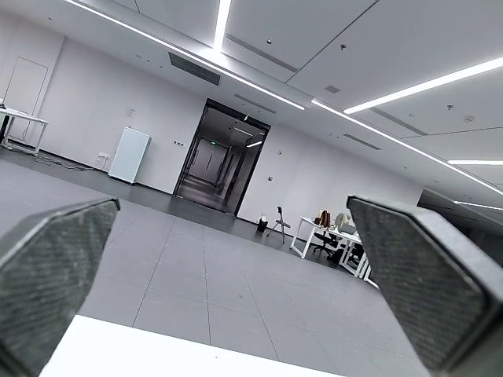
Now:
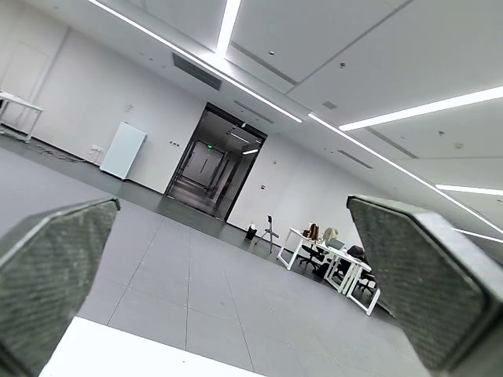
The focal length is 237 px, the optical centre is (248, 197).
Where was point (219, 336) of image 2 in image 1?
[241, 329]
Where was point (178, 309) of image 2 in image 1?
[198, 305]
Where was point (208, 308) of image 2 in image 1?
[228, 302]
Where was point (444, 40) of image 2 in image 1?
[446, 11]
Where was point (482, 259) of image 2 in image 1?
on the gripper
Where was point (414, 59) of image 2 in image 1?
[417, 33]
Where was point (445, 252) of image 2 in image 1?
on the gripper
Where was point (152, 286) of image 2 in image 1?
[172, 285]
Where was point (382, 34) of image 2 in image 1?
[381, 11]
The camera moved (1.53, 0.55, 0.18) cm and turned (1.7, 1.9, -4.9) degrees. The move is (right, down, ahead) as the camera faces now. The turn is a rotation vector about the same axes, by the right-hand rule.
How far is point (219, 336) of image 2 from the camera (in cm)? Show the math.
In image 1: (241, 329)
Lens distortion: small
Corrected for the turn = (241, 329) rotated by (-1.7, -1.9, 4.9) degrees = (221, 337)
Shift in x = 221 − 219 = 2 px, too small to triangulate
Depth by eye ≈ 161.4 cm
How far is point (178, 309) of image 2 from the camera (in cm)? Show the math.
In image 1: (198, 305)
Lens distortion: small
Corrected for the turn = (198, 305) rotated by (-1.7, -1.9, 4.9) degrees = (179, 309)
Shift in x = 179 − 178 = 1 px, too small to triangulate
Depth by eye ≈ 168.8 cm
